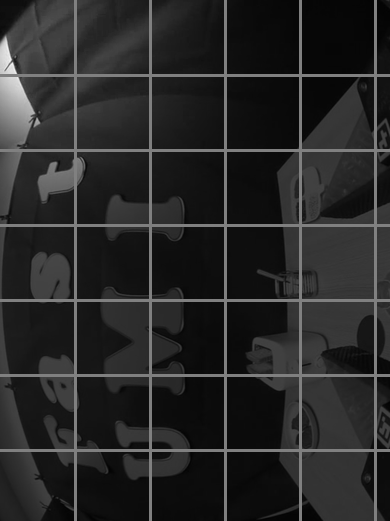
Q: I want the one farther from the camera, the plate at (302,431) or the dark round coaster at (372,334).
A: The more distant is the plate.
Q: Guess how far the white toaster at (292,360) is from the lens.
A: Maybe 19 inches.
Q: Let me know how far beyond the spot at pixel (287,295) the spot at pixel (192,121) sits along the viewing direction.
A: by 7 inches
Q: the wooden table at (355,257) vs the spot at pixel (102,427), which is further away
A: It would be the spot at pixel (102,427).
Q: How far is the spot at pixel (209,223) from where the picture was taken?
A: It's about 31 inches away.
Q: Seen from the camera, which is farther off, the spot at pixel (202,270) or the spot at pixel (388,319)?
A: The spot at pixel (202,270) is further.
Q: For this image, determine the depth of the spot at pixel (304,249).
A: Approximately 25 inches.
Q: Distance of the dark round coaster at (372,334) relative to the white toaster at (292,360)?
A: Approximately 8 inches.
